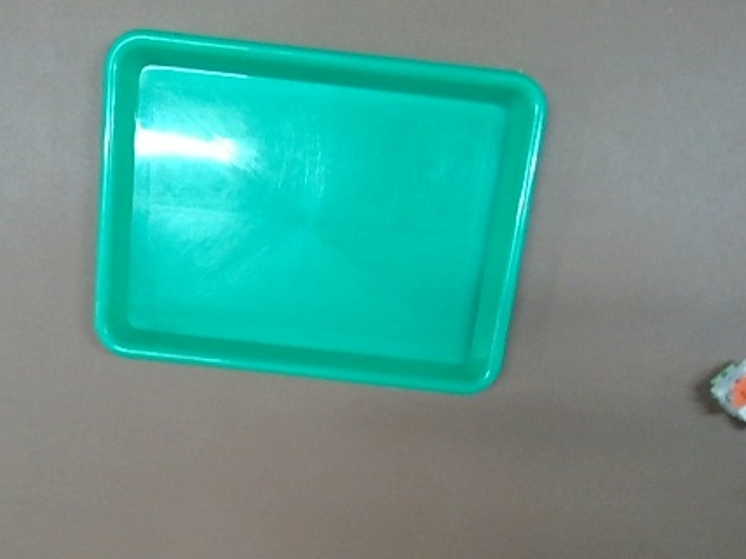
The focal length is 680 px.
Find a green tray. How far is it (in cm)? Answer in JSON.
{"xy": [314, 216], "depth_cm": 55.2}
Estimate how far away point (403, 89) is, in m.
0.525
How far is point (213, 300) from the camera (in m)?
0.570
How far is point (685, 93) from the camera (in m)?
0.528
